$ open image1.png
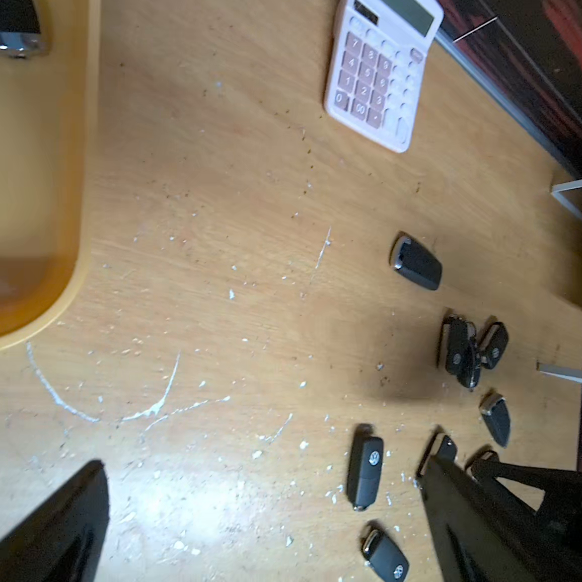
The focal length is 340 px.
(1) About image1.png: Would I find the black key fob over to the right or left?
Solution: Right.
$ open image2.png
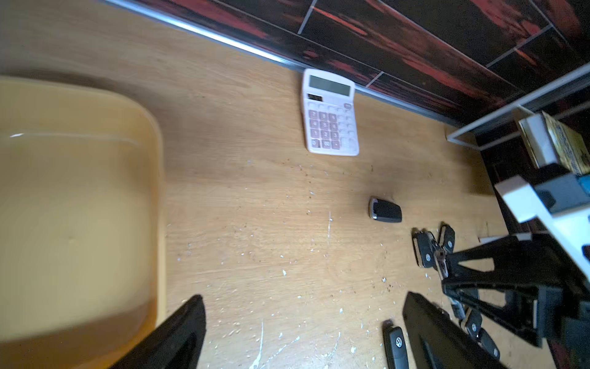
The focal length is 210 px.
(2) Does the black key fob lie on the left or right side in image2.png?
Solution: Right.
